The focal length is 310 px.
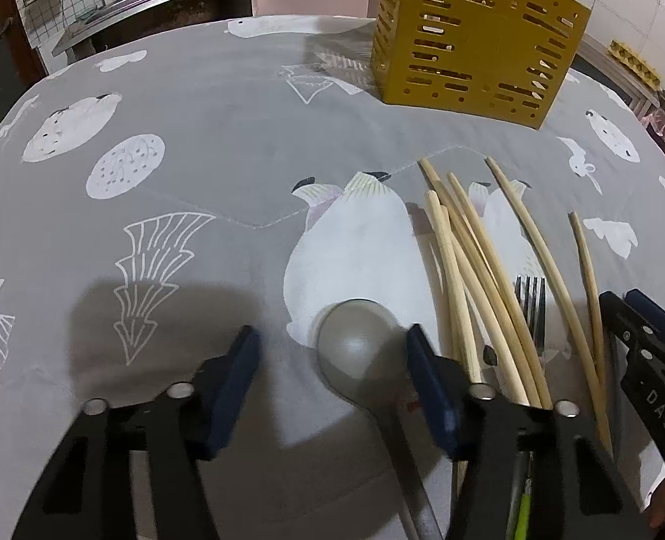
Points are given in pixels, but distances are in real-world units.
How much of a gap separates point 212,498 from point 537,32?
1.066ft

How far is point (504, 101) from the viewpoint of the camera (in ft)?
0.63

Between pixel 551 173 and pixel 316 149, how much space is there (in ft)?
0.57

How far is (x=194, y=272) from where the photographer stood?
0.434 feet

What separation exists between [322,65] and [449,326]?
0.23 meters

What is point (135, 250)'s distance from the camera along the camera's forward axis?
0.14 meters

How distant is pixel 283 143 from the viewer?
0.17 metres

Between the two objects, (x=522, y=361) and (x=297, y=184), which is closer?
(x=522, y=361)

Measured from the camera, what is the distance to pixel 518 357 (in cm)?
11.7

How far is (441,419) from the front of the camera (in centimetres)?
7.4

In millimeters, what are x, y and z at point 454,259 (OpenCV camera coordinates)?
(56, -5, 136)

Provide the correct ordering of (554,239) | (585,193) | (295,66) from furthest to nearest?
(295,66), (585,193), (554,239)

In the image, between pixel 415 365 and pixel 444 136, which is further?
pixel 444 136

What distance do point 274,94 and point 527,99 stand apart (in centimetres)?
20.4

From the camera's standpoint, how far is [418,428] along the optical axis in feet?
0.35

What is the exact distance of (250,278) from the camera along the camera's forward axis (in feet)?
0.44

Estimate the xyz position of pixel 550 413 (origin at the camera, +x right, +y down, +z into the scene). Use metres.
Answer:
(0.061, 0.041, 0.064)
